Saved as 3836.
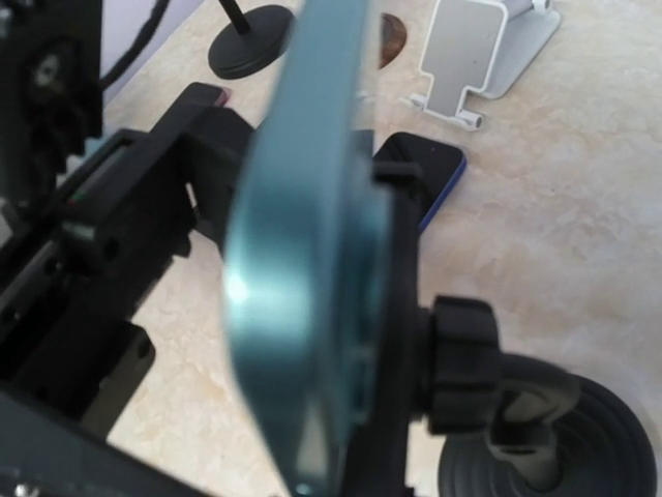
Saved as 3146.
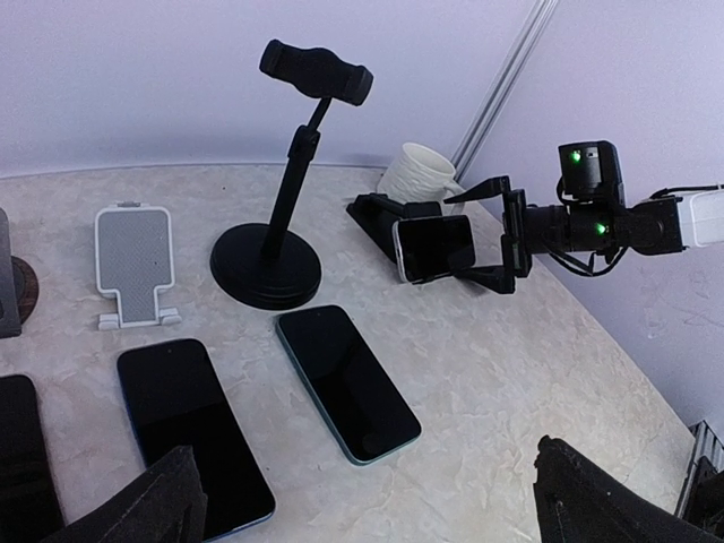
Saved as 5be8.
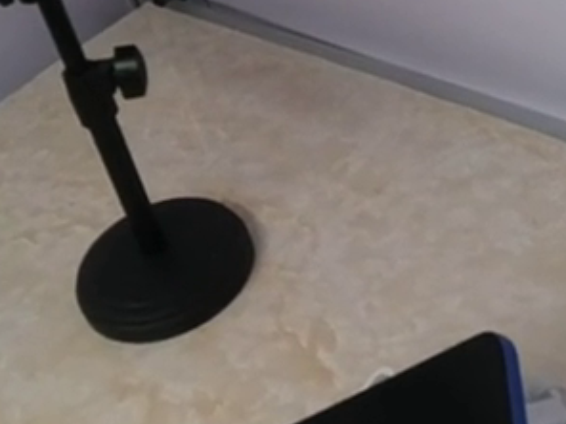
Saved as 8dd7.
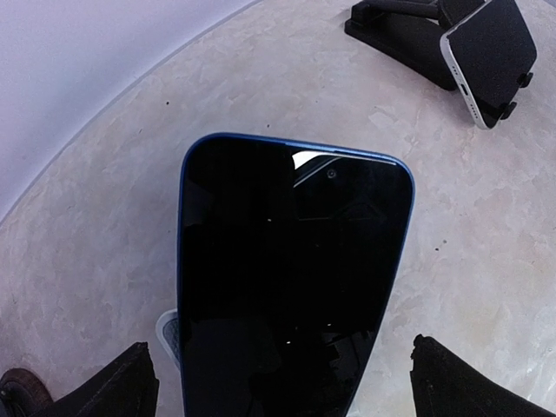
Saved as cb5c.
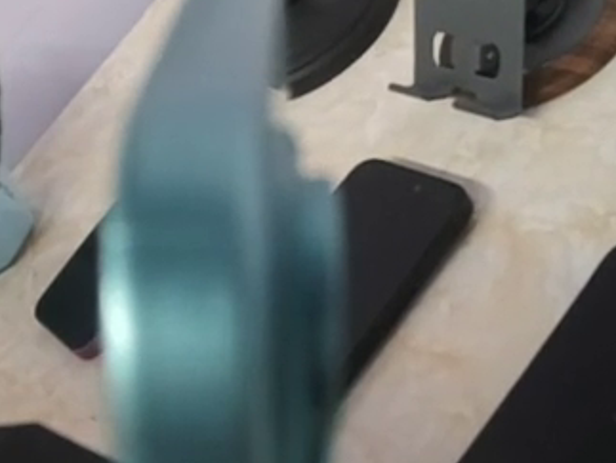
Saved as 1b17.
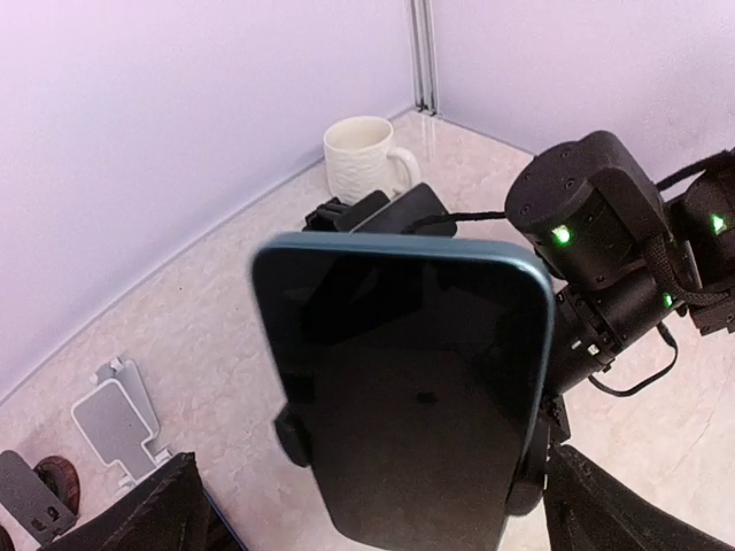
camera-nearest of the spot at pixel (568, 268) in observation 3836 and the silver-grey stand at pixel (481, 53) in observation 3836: The spot at pixel (568, 268) in observation 3836
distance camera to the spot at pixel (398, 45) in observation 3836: 46.9 centimeters
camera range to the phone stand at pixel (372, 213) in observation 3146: 52.8 centimeters
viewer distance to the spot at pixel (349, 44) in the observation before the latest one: 49.5 centimeters
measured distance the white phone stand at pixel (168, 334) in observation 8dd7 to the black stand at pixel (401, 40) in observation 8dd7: 26.8 centimeters
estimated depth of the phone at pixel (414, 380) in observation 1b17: 9.3 centimeters
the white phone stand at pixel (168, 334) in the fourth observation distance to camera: 10.7 centimeters
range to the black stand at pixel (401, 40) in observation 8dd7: 22.0 centimeters
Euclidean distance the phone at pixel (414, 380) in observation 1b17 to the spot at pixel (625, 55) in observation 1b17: 55.4 centimeters
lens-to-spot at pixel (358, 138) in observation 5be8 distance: 64.8 centimeters
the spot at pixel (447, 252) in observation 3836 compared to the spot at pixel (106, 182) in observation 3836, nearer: The spot at pixel (106, 182) in observation 3836
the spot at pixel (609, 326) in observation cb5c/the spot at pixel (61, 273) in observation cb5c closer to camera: The spot at pixel (609, 326) in observation cb5c
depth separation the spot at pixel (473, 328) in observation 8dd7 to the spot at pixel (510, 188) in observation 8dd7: 2.7 centimeters
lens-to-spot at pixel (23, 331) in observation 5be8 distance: 59.6 centimeters
